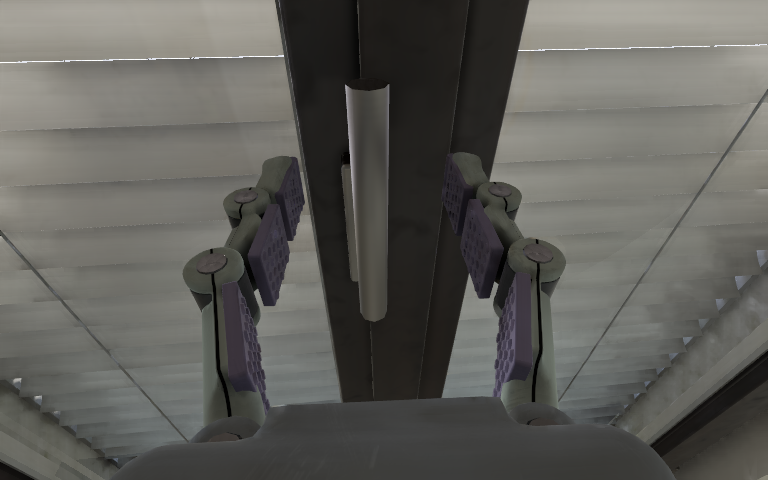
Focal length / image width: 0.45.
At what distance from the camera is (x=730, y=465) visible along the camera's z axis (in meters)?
0.71

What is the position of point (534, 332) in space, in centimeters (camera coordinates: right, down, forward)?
(3.3, 2.0, 7.8)

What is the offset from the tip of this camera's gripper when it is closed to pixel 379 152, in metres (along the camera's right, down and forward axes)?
(0.002, -0.018, 0.000)

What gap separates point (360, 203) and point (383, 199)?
0.01 m

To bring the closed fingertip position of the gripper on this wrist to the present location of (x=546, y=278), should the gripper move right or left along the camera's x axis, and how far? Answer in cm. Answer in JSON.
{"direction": "right", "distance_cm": 4.6}

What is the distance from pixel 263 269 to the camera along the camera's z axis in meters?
0.10

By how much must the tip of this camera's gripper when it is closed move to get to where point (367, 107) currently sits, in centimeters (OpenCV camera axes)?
(-0.2, -3.1, -1.3)

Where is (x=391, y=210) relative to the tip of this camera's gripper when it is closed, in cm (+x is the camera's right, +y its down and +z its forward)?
(0.9, -0.4, 10.0)

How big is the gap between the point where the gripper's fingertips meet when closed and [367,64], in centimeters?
8.3

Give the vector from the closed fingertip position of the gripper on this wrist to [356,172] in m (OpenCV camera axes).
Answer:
(-0.007, -0.011, 0.006)

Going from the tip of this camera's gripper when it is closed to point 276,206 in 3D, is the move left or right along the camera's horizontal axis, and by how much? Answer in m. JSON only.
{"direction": "left", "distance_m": 0.031}

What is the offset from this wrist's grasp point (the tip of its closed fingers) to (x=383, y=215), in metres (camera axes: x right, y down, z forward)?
(0.004, 0.005, 0.021)

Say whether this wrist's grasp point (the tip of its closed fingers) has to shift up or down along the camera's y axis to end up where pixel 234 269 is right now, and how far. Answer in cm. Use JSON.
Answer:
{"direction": "down", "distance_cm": 2.4}

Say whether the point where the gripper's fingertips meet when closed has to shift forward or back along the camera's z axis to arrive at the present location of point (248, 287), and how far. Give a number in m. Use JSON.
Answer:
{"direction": "back", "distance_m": 0.040}

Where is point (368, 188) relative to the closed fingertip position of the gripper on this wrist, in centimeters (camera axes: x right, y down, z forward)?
(-0.3, -0.5, 0.9)

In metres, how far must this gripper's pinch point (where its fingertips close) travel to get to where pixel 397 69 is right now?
0.08

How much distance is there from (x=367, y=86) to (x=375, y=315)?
0.12 metres

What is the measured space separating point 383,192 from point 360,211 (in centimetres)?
1.4

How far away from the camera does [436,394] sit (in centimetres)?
44.3

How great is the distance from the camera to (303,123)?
8.19 inches
